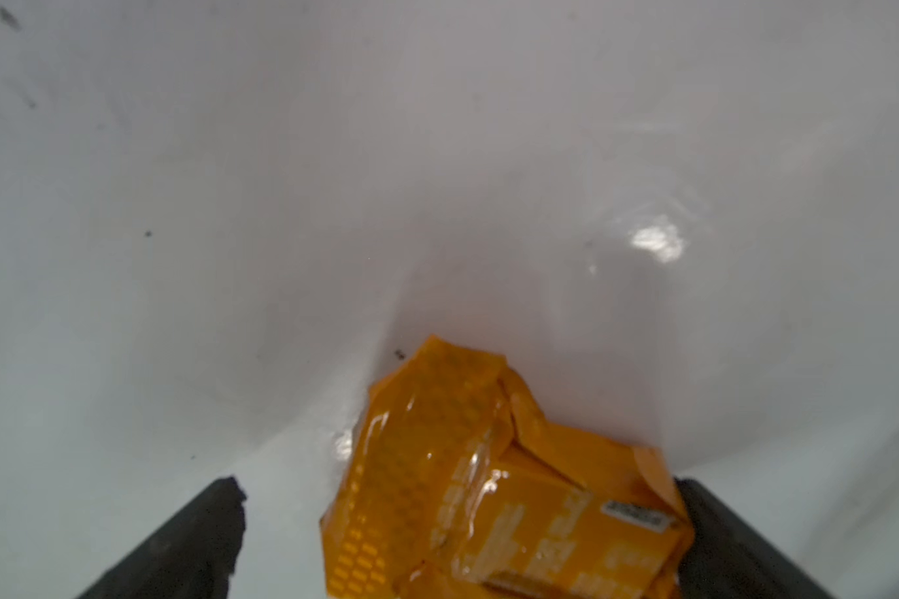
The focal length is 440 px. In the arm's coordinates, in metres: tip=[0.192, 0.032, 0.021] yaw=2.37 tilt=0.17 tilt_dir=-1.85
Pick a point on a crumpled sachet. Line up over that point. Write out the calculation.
Crumpled sachet: at (416, 460)
Spot straight below the gripper: (445, 504)
Error right in the image ≈ -0.005 m
Error up in the image ≈ 0.014 m
Image right, in the arm's axes = (cos(yaw), sin(yaw)) = (cos(2.37), sin(2.37)) = (-0.717, 0.697)
Image up, in the arm's axes = (-sin(yaw), cos(yaw)) = (-0.697, -0.717)
Move = error right * image right + error up * image up = -0.005 * (-0.717, 0.697) + 0.014 * (-0.697, -0.717) = (-0.006, -0.014) m
Goal = tip + move = (0.192, 0.032) + (-0.006, -0.014) = (0.186, 0.018) m
Distance to move = sqrt((-0.006)^2 + (-0.014)^2) = 0.015 m
Lined up already (within 0.02 m)? 0.015 < 0.02, so yes
